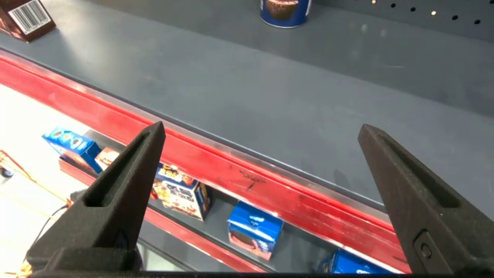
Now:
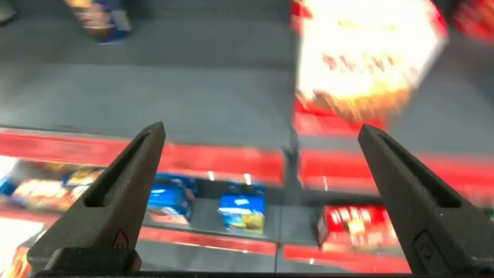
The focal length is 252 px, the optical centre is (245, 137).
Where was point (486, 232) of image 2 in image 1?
on the gripper
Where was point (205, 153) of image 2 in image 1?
hidden
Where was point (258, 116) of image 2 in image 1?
out of view
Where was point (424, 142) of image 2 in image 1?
out of view
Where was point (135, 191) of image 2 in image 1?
on the gripper
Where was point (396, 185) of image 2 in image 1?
on the gripper
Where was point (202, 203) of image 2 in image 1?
[287, 236]
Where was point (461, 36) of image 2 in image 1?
out of view
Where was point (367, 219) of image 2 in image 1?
out of view
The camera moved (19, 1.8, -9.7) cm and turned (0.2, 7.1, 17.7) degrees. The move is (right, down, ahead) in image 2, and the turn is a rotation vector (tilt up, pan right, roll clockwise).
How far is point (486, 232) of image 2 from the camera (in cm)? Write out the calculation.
In image 1: it moves with the camera, so can't triangulate
Depth ≈ 6.6 cm
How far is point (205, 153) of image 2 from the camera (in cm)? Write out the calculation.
In image 1: hidden, so can't triangulate
Depth ≈ 32.0 cm
